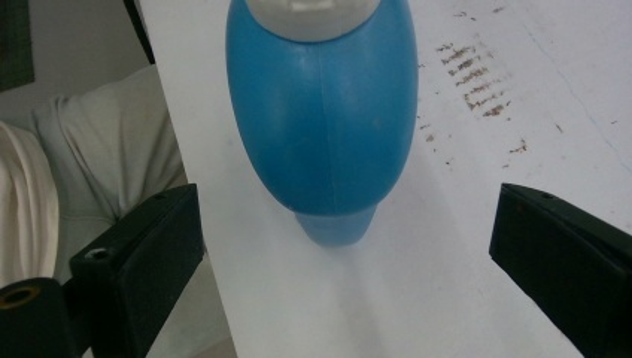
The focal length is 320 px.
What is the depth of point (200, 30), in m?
0.287
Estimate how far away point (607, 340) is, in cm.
6.3
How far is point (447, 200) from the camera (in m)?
0.231
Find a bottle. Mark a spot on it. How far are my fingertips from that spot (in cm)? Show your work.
Where the fingertips would meet: at (340, 203), depth ≈ 11.2 cm
Bottle: at (324, 112), depth ≈ 7.6 cm
Ahead = object depth - fingertip depth = 7.6 - 11.2 = -3.6 cm
Right of the fingertips ≈ -0.7 cm
Down from the fingertips ≈ -2.4 cm
Distance = sqrt(ahead^2 + right^2 + down^2) = sqrt((-3.6)^2 + (-0.7)^2 + (-2.4)^2) = 4.4 cm
